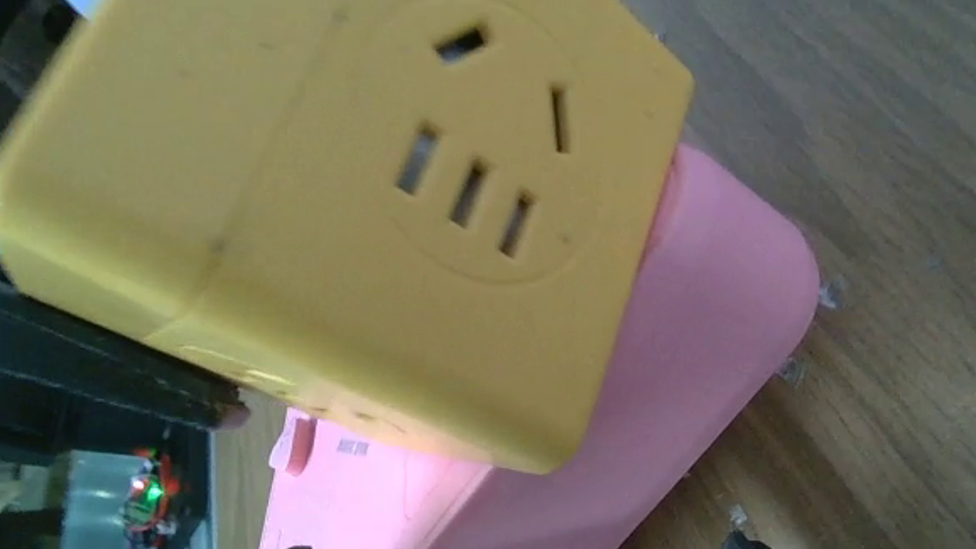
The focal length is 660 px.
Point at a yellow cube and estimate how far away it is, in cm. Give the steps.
Pixel: (355, 178)
Opposite edges: (54, 62), (642, 247)
Size in pixels = √((642 − 54)² + (247 − 62)²) = 616 px
True size ≈ 5.7 cm
Depth = focal length × true size / size in pixels = 660 × 5.7 / 616 = 6.1 cm
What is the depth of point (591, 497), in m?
0.10
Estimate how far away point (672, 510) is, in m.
0.13
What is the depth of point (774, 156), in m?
0.13
